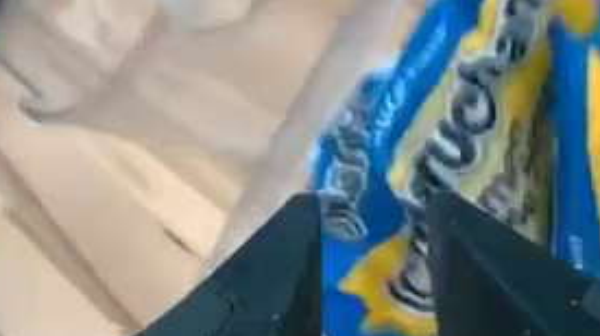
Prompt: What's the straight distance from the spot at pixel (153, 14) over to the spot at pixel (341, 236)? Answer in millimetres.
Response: approximately 228 millimetres

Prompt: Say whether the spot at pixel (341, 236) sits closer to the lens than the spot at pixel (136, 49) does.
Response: yes

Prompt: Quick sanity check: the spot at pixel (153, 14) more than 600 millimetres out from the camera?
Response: no

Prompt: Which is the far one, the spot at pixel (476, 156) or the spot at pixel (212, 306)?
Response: the spot at pixel (476, 156)

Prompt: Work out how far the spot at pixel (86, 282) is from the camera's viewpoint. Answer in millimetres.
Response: approximately 333 millimetres

